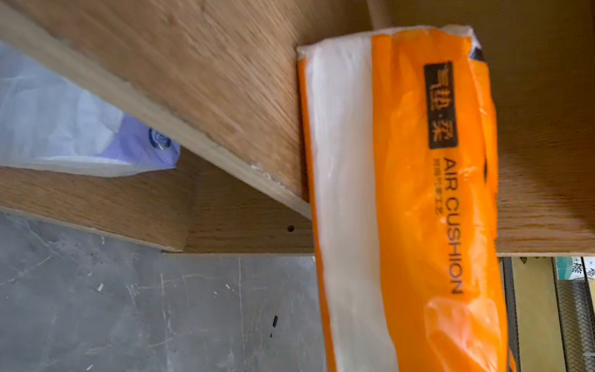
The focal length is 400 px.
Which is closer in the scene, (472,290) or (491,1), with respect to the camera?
(472,290)

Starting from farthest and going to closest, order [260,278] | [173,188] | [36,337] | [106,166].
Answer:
1. [260,278]
2. [173,188]
3. [36,337]
4. [106,166]

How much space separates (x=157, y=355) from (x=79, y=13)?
291 millimetres

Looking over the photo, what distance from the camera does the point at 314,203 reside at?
13.9cm

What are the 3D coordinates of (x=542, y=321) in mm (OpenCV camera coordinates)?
(447, 234, 654)

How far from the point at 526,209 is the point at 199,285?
271 mm

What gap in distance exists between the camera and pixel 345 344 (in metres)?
0.133

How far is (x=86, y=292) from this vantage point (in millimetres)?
280

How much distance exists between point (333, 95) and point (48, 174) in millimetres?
173

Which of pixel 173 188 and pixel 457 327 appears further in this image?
pixel 173 188

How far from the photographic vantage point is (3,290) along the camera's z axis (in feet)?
0.793

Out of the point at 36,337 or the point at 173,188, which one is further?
the point at 173,188

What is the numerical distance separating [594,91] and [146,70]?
0.828ft

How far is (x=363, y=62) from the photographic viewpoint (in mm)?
136

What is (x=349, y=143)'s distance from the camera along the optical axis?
13.5 centimetres

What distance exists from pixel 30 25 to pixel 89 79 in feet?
0.049

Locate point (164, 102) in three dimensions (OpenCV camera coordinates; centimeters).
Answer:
(-2.8, -1.7, 9.7)

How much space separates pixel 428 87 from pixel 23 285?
234mm

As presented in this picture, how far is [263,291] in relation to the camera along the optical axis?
45.4 centimetres

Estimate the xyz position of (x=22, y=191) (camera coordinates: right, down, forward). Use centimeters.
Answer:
(-12.9, 0.2, 23.1)

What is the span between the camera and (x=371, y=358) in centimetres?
13.0

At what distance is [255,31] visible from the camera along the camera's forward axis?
13.0cm

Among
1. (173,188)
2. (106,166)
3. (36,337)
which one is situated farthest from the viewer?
(173,188)
